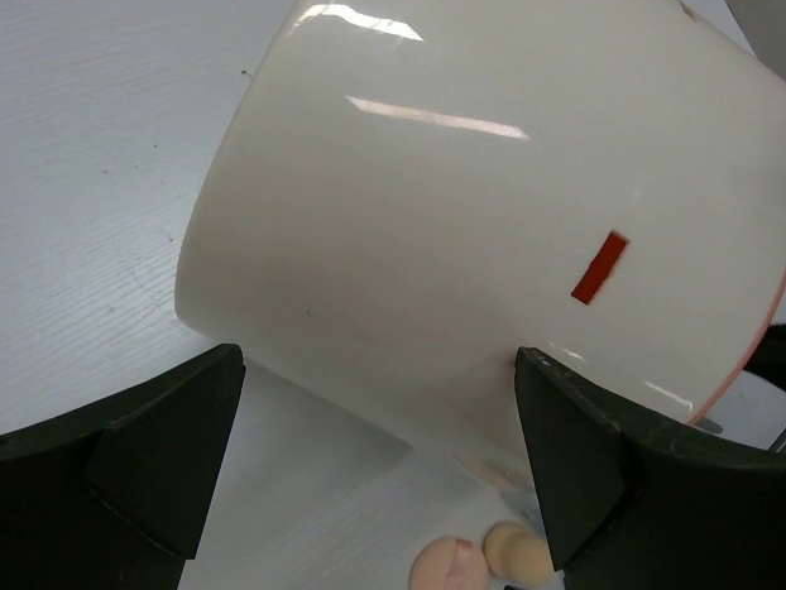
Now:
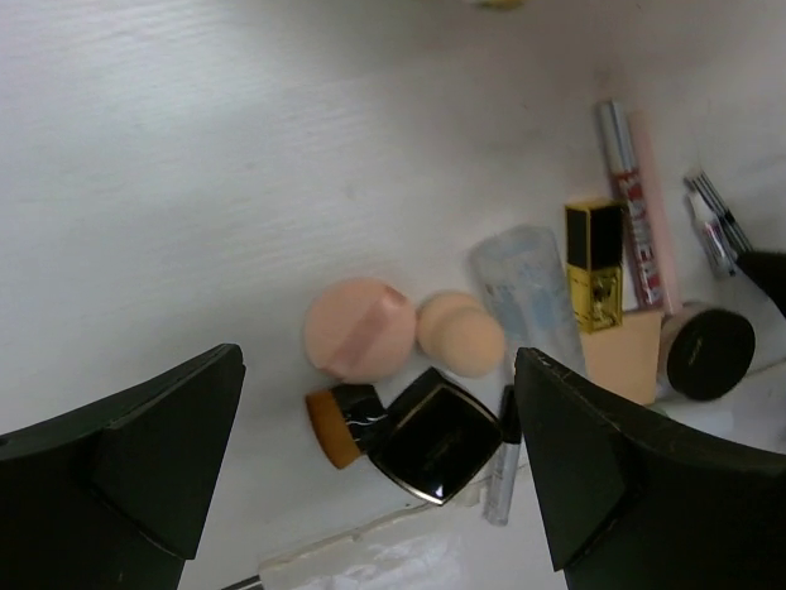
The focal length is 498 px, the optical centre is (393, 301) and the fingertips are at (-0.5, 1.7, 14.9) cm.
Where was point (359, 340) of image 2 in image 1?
[452, 589]
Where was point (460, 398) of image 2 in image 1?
out of view
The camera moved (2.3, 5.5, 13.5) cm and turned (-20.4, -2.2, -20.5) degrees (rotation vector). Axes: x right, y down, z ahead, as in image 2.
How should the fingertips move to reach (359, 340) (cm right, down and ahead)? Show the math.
In image 1: (452, 589)
Lens distortion: too large to triangulate
Estimated depth ≈ 25.9 cm
Right of the camera = (x - centre x) * depth / focal length = (359 - 393) * 25.9 / 498 = -1.8 cm
Down from the camera = (y - centre y) * depth / focal length = (340 - 301) * 25.9 / 498 = 2.0 cm
Offset = (right, down, depth) - fingertips = (-1.8, 2.0, 25.9) - (-0.5, 1.7, 14.9) = (-1.3, 0.3, 11.0) cm
Between the fingers? no
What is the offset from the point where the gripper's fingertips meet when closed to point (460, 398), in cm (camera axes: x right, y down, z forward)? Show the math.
In image 1: out of view, so can't triangulate
Estimated depth ≈ 27.7 cm
Right of the camera = (x - centre x) * depth / focal length = (460 - 393) * 27.7 / 498 = 3.7 cm
Down from the camera = (y - centre y) * depth / focal length = (398 - 301) * 27.7 / 498 = 5.4 cm
Offset = (right, down, depth) - fingertips = (3.7, 5.4, 27.7) - (-0.5, 1.7, 14.9) = (4.2, 3.7, 12.8) cm
Between the fingers? no
